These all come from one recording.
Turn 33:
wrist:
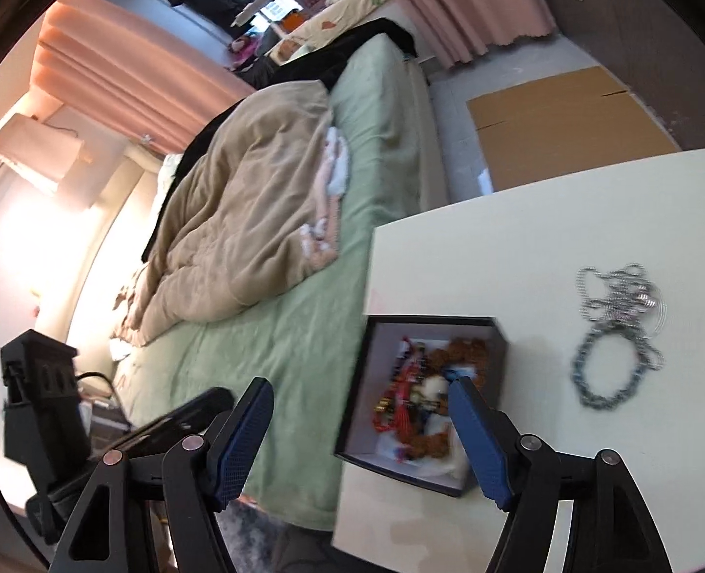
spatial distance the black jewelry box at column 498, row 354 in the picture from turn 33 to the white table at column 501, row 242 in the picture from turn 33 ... 12.1 centimeters.
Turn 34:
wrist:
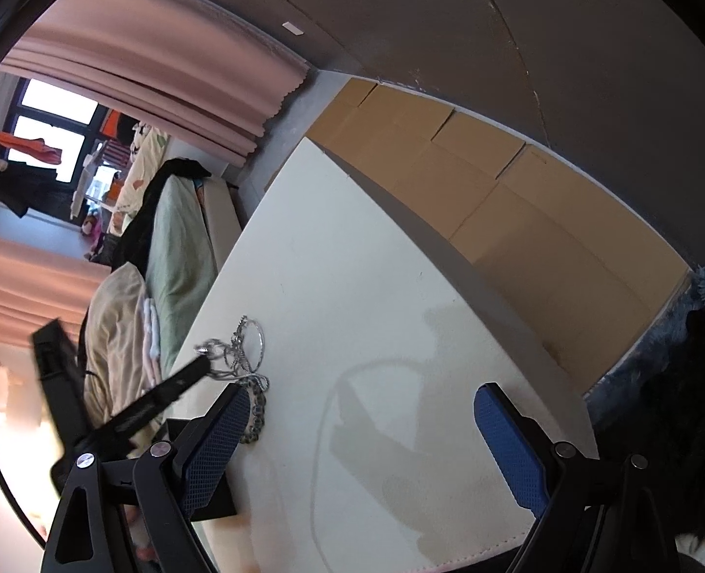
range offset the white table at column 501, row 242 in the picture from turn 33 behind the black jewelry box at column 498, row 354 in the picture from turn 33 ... 7.2 centimeters.
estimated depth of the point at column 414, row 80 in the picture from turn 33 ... 93.3 centimeters.
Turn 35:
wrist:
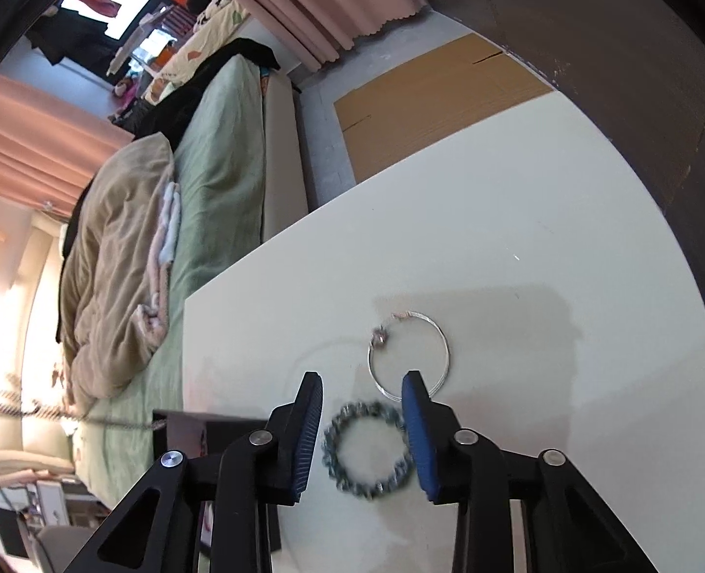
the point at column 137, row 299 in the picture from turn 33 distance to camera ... 97.2 centimeters.
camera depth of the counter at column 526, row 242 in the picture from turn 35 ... 14.4 centimeters.
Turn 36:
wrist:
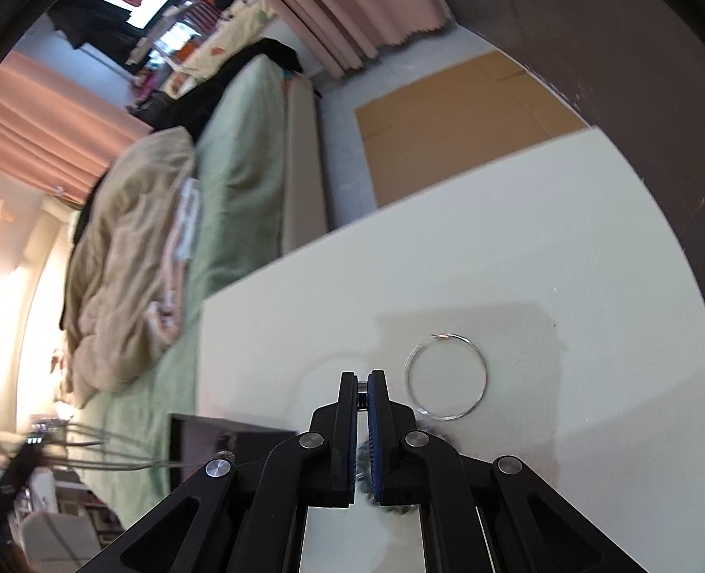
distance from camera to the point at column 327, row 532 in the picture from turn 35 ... 15.3 centimeters.
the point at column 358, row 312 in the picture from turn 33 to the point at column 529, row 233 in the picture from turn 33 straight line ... 20.5 centimeters.
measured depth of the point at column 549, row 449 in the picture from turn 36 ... 11.7 centimeters.
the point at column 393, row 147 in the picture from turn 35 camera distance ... 84.6 centimeters.
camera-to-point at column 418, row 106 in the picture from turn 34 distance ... 82.2 centimeters.
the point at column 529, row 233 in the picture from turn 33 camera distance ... 23.9 centimeters.
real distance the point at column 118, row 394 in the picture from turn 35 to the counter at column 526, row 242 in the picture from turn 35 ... 67.3 centimeters.
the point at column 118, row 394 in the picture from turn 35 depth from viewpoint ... 43.4 centimeters.
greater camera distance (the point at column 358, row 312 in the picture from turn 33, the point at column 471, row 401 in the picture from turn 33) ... The point at column 358, row 312 in the picture from turn 33.
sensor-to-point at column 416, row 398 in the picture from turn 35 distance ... 8.9 centimeters.
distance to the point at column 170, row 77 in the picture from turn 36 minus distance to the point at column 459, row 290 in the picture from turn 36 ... 97.8 centimeters.
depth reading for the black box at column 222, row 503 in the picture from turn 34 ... 23.4 centimeters.
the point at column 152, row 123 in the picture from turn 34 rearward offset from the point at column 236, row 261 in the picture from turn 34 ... 76.4 centimeters.
